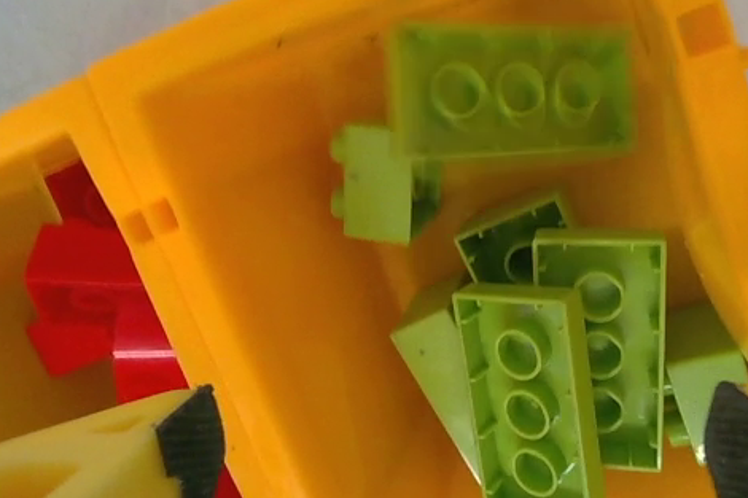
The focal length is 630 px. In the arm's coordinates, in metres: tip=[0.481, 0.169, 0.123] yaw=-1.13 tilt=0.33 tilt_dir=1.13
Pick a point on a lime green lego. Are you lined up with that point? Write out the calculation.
Lime green lego: pixel (521, 333)
Where the gripper would land: (519, 271)
Error right in the picture ≈ 0.002 m
Error up in the picture ≈ -0.013 m
Picture right, in the arm's axes = (cos(yaw), sin(yaw)) = (cos(-1.13), sin(-1.13)) = (0.427, -0.904)
Picture up, in the arm's axes = (-sin(yaw), cos(yaw)) = (0.904, 0.427)
Move = error right × picture right + error up × picture up = 0.002 × (0.427, -0.904) + (-0.013) × (0.904, 0.427) = (-0.011, -0.007) m
Goal = tip + move = (0.481, 0.169) + (-0.011, -0.007) = (0.470, 0.162) m
Distance to move = √((-0.011)² + (-0.007)²) = 0.013 m
Lined up (within 0.02 m)? 0.013 < 0.02, so yes
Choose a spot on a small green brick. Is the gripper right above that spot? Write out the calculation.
Small green brick: pixel (497, 239)
Where the gripper would land: (519, 271)
Error right in the picture ≈ -0.008 m
Error up in the picture ≈ 0.003 m
Picture right, in the arm's axes = (cos(yaw), sin(yaw)) = (cos(-1.13), sin(-1.13)) = (0.427, -0.904)
Picture up, in the arm's axes = (-sin(yaw), cos(yaw)) = (0.904, 0.427)
Move = error right × picture right + error up × picture up = -0.008 × (0.427, -0.904) + 0.003 × (0.904, 0.427) = (-0.001, 0.009) m
Goal = tip + move = (0.481, 0.169) + (-0.001, 0.009) = (0.480, 0.178) m
Distance to move = √((-0.001)² + 0.009²) = 0.009 m
Lined up (within 0.02 m)? 0.009 < 0.02, so yes
